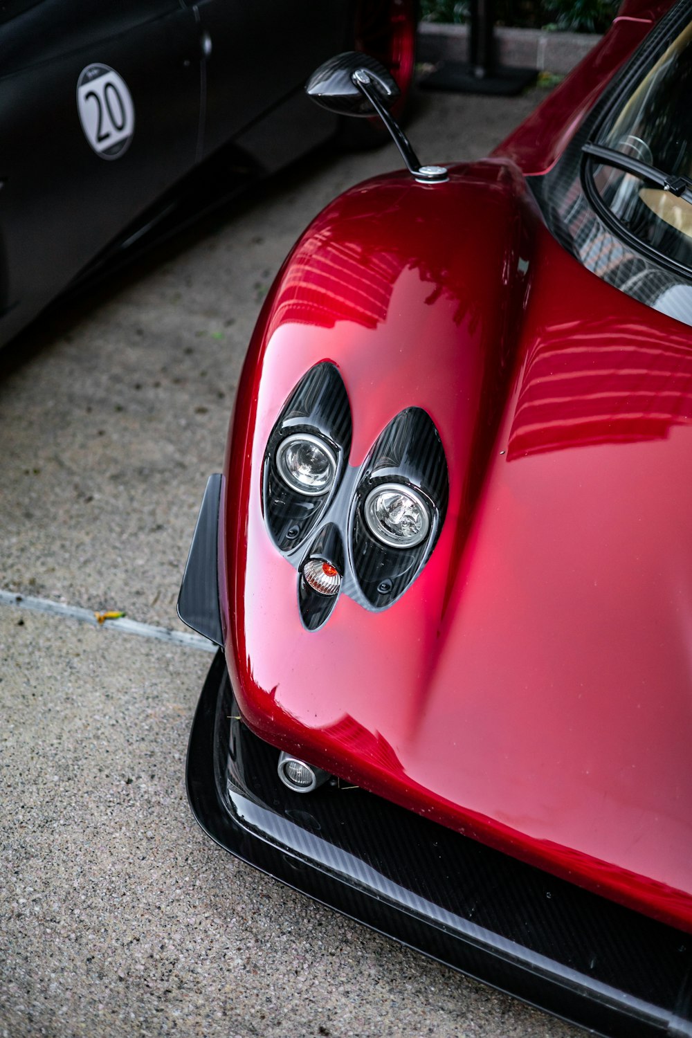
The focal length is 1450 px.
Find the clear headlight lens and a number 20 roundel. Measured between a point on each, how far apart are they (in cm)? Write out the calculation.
Clear headlight lens: pixel (397, 515), depth: about 213.5 cm
Number 20 roundel: pixel (105, 110), depth: about 326.3 cm
Difference across the image: about 110.3 cm
Depth difference = 326.3 - 213.5 = 112.8 cm
Straight-line distance = sqrt(difference across the image^2 + depth difference^2) = sqrt(110.3^2 + 112.8^2) = 157.8 cm
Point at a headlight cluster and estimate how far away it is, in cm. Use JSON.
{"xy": [351, 502], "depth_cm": 214.7}
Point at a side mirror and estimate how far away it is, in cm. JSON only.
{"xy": [365, 101], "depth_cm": 259.7}
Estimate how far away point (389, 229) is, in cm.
241.3
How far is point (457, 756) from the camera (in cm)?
200.3
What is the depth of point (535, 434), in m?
2.181
